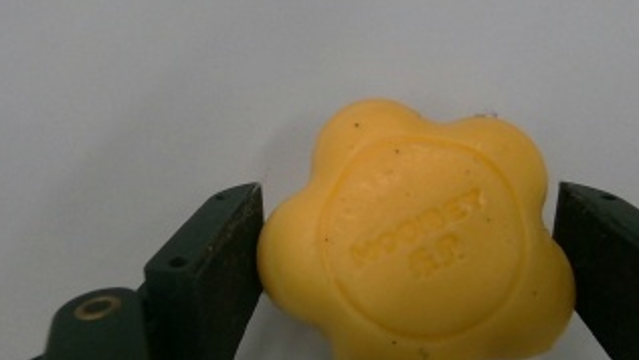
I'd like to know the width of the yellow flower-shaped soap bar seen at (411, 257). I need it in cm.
4.7 cm
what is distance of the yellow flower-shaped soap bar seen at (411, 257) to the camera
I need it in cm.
8.0 cm
